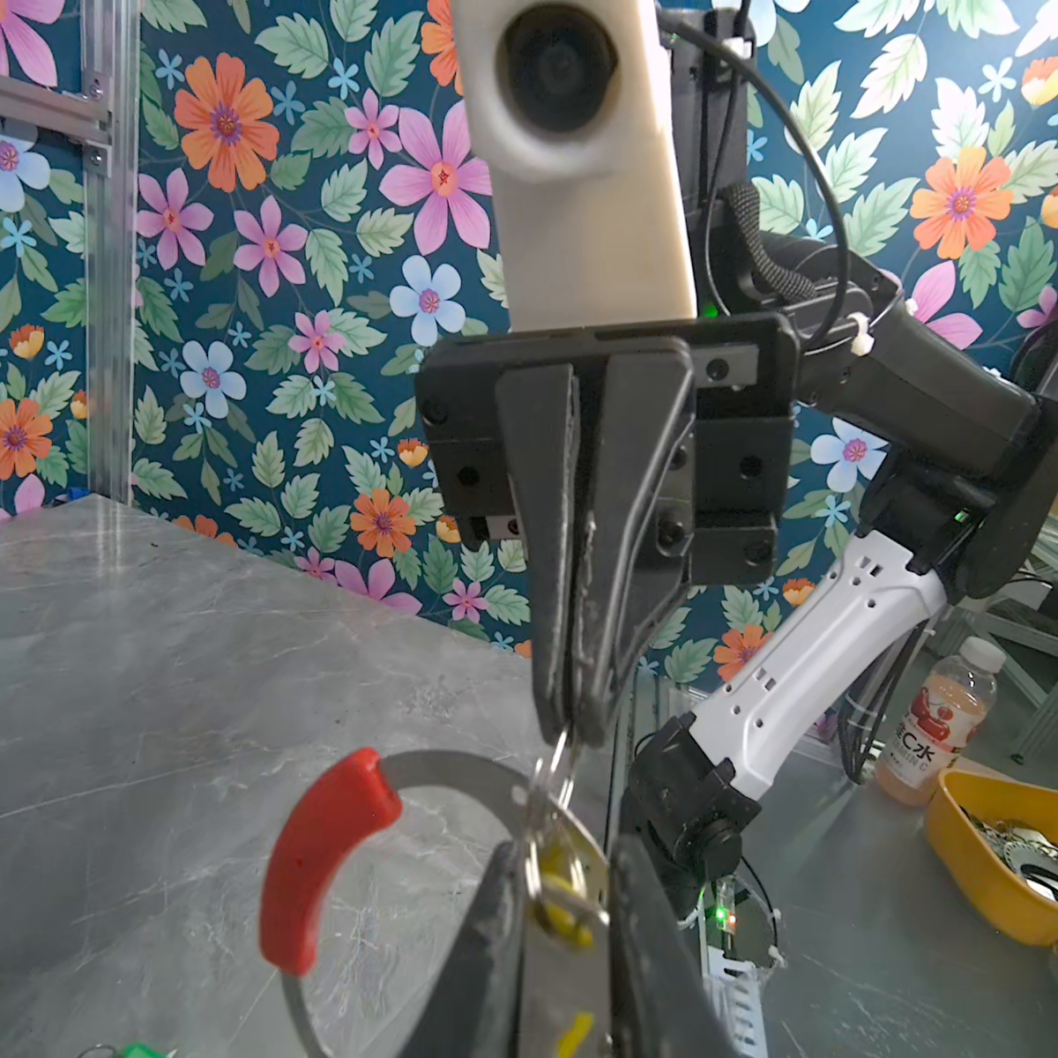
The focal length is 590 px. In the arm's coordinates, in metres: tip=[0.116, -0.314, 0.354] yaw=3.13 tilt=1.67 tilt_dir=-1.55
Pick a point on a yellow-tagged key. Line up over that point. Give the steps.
Yellow-tagged key: at (564, 893)
Going straight down, the gripper lands: below the picture
Gap right in the picture ≈ -0.002 m
Gap up in the picture ≈ -0.008 m (as if seen from straight overhead; perspective puts the point's pixel above the landing spot)
Picture right, in the arm's axes = (cos(yaw), sin(yaw)) = (cos(3.13), sin(3.13)) = (-1.000, 0.012)
Picture up, in the arm's axes = (-sin(yaw), cos(yaw)) = (-0.012, -1.000)
Move = gap right × picture right + gap up × picture up = -0.002 × (-1.000, 0.012) + (-0.008) × (-0.012, -1.000) = (0.002, 0.008) m
Goal = tip + move = (0.116, -0.314) + (0.002, 0.008) = (0.118, -0.306) m
Length of the move = √(0.002² + 0.008²) = 0.008 m
Lined up to begin with (within 0.02 m)? 0.008 < 0.02, so yes
